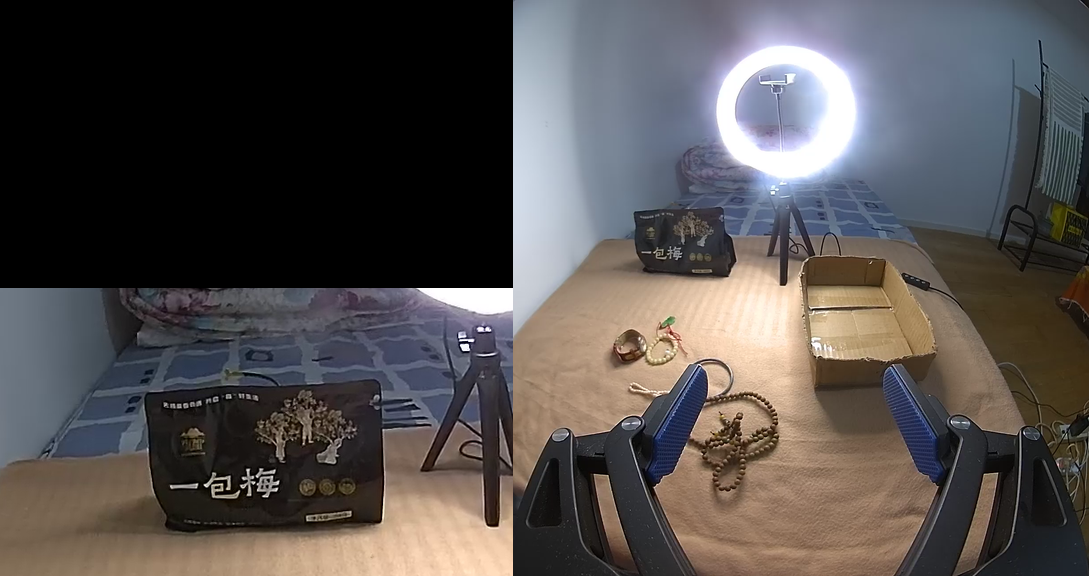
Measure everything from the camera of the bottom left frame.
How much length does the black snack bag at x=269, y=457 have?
about 23.4 cm
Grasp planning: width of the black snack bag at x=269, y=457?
about 14.1 cm
